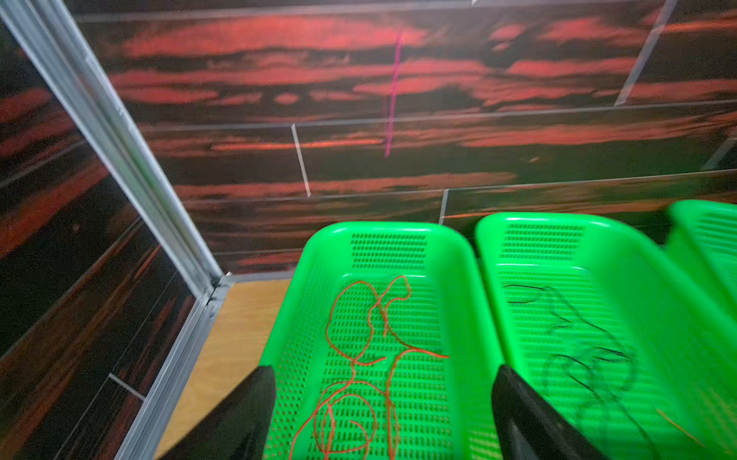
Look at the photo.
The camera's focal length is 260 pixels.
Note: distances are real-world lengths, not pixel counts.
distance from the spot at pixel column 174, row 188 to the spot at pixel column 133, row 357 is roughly 24 centimeters
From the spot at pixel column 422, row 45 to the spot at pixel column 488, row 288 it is 30 centimeters.
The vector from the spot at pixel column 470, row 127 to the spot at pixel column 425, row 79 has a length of 9 centimeters.
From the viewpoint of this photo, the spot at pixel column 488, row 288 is 36 centimeters away.
